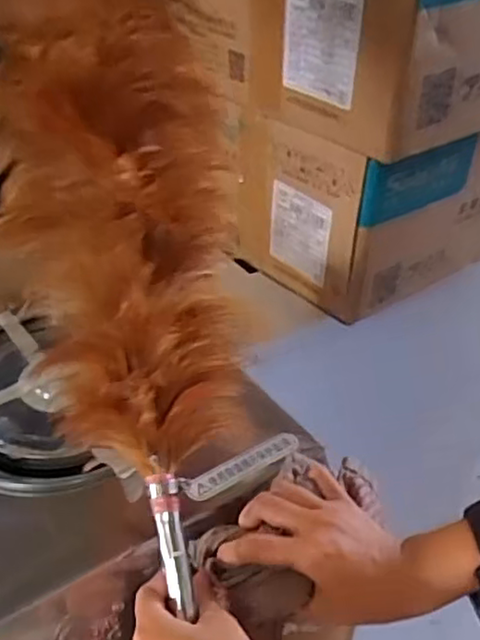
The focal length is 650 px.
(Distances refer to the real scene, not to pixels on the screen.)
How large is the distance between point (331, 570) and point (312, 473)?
3.00 inches

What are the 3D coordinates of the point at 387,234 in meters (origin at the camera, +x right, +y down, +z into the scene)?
(0.165, -0.087, 0.772)

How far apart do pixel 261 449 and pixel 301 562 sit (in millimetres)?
130

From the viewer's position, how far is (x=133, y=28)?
0.427 m

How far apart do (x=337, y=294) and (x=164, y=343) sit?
0.454m

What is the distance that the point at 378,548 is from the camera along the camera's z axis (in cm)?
39.5

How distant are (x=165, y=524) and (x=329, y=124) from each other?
0.495 m

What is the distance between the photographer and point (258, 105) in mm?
835

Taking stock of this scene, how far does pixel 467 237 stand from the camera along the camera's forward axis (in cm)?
88.2

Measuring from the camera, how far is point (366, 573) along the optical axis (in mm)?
382

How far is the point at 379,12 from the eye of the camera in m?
0.641

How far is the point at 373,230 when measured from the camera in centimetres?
75.3

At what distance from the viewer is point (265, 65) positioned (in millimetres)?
798

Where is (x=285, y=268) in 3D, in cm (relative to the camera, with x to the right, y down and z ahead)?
(5.8, -5.7, 87.5)

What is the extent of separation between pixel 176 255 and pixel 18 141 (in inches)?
5.04

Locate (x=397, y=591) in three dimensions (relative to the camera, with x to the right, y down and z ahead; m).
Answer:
(0.098, 0.169, 0.380)

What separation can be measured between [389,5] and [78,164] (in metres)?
0.342

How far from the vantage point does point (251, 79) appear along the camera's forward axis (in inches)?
31.87
